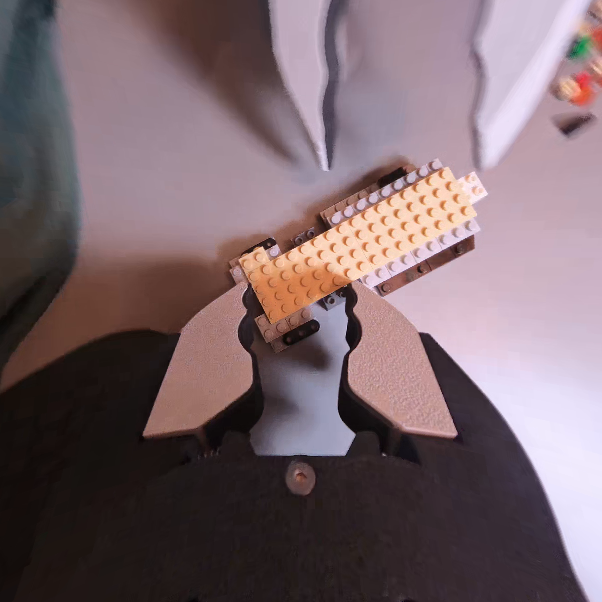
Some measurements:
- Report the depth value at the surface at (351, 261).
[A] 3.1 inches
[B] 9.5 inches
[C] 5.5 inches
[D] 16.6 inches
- C
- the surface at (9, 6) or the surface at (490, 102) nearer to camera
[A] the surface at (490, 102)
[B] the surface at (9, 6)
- A
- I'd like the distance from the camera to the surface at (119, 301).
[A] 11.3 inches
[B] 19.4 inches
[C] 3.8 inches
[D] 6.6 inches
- D
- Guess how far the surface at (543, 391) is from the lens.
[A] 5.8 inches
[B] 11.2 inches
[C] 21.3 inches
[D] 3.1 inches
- A
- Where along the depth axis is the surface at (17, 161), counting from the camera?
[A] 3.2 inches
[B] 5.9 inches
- B
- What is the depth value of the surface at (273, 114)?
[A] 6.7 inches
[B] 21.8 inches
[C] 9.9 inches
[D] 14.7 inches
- A
